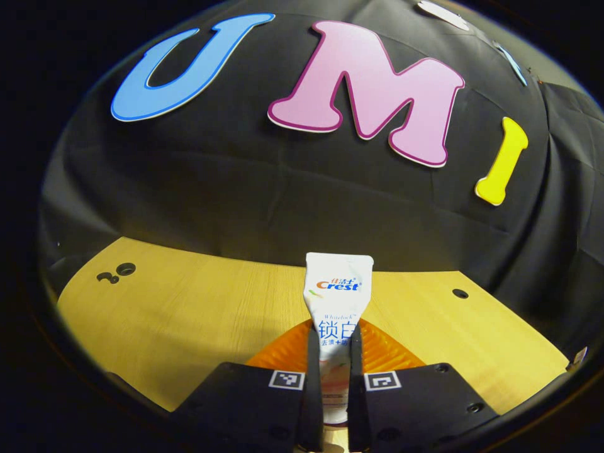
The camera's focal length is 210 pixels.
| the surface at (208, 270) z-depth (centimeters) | 38 |
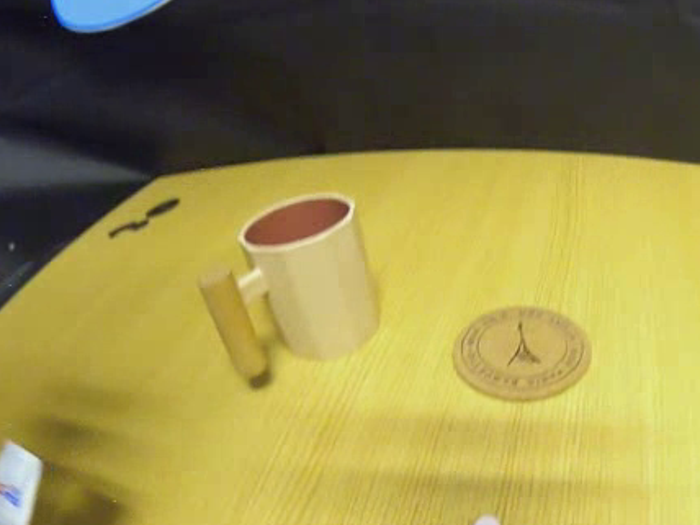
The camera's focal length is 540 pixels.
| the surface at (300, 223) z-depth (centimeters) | 39 |
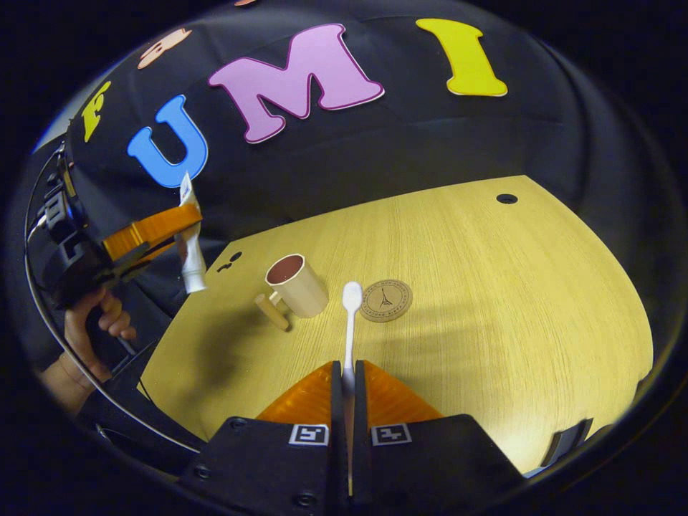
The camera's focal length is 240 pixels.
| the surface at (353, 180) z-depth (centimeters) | 60 |
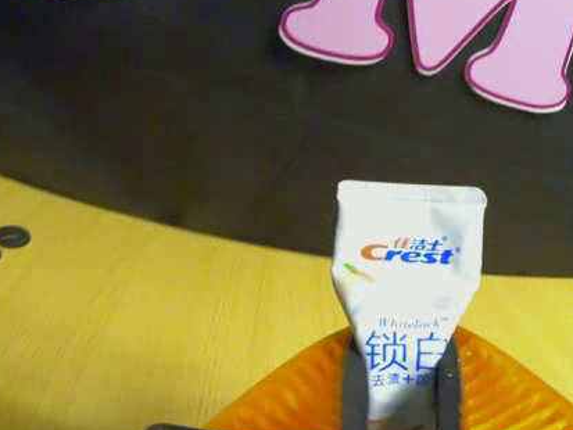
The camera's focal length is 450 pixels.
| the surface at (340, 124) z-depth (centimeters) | 49 |
